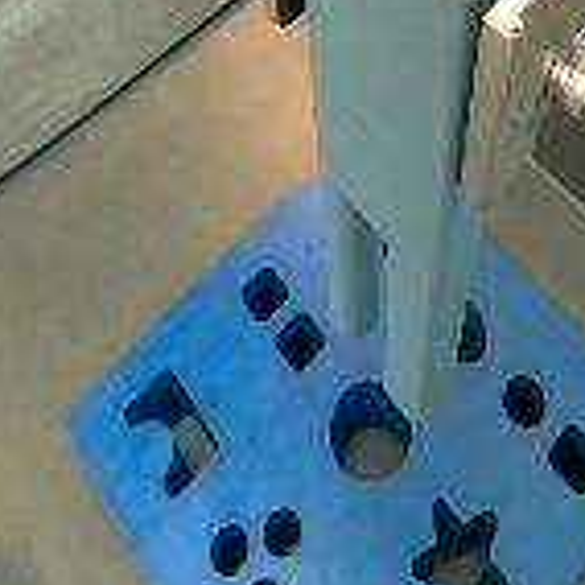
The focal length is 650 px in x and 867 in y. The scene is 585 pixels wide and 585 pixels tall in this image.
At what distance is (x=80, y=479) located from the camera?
1.329 feet

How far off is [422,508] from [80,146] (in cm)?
34.0

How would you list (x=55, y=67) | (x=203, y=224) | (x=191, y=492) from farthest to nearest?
(x=55, y=67) → (x=203, y=224) → (x=191, y=492)

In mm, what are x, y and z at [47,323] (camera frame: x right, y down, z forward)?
(-163, 14, 451)

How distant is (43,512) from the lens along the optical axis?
0.400 m

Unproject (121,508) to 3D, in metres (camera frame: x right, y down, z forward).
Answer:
(-0.085, 0.081, 0.343)

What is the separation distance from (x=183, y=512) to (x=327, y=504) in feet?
0.238

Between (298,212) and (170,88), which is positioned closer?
(298,212)

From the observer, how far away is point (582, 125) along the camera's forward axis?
407mm

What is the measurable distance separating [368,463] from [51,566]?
18.4cm

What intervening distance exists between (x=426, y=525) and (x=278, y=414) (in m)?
0.088

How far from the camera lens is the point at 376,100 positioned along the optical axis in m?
0.139

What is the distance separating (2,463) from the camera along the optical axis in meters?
0.416

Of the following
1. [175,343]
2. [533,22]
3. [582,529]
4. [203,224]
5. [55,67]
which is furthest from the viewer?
[55,67]

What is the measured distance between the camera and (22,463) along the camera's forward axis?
16.30 inches

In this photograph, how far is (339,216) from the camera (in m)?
0.188

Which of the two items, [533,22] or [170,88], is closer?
[533,22]

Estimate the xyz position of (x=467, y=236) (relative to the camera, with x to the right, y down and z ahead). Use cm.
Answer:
(4.2, -1.0, 15.2)

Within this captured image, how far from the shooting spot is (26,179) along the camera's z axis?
504 mm

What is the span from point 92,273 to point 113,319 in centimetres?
3.4

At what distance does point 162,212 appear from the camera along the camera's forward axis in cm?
47.5

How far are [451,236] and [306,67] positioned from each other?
1.286 feet

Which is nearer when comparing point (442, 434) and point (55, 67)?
point (442, 434)
